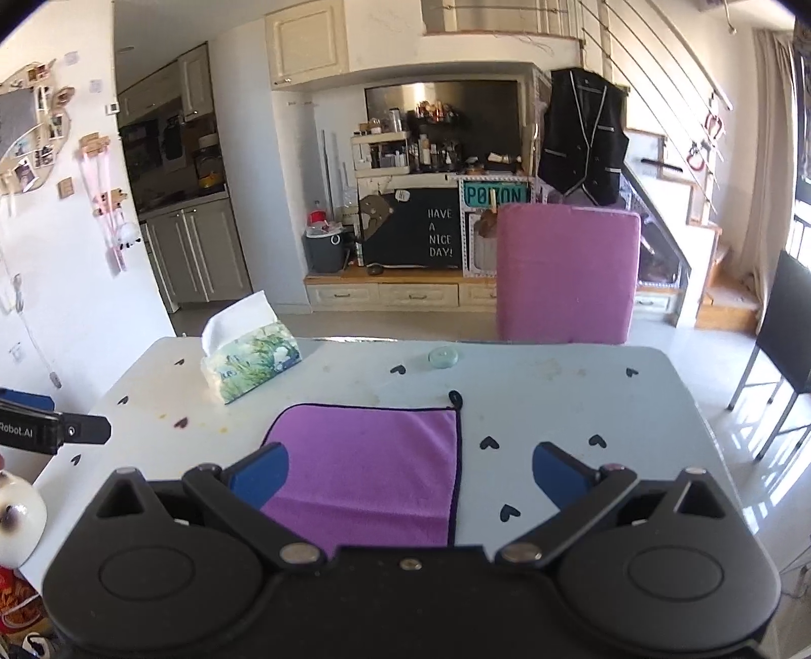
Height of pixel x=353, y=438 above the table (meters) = 0.000
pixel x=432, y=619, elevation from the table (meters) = 0.348
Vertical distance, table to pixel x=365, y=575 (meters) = 0.345
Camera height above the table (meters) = 0.402
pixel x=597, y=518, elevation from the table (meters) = 0.336
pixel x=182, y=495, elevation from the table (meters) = 0.335
